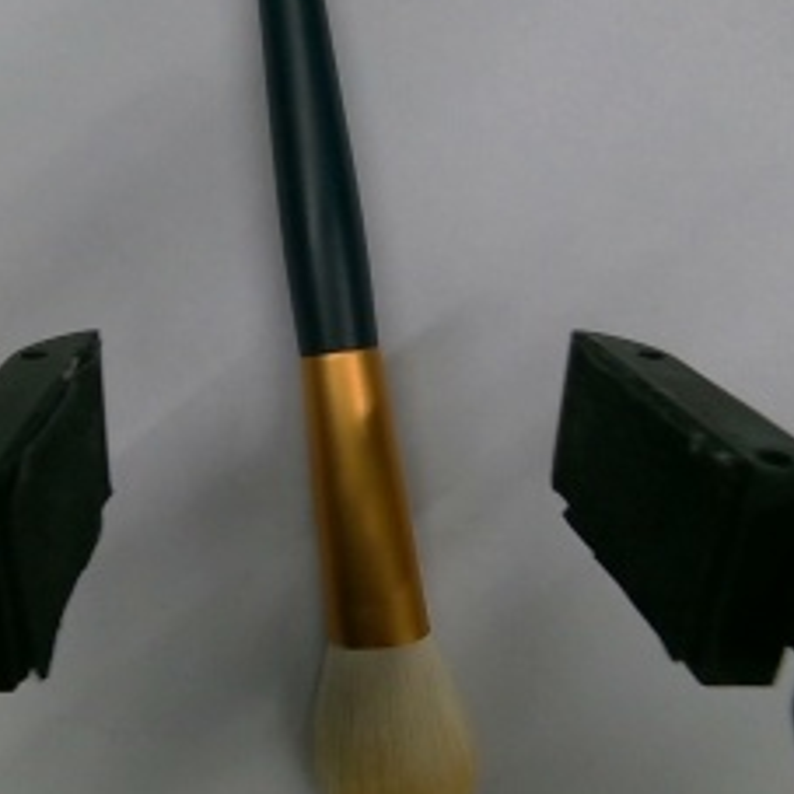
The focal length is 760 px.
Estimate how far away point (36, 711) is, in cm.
13.0
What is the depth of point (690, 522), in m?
0.07
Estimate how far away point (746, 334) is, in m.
0.12
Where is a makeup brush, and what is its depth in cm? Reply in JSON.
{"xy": [397, 760], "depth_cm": 11.7}
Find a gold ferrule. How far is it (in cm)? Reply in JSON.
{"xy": [365, 536], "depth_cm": 11.7}
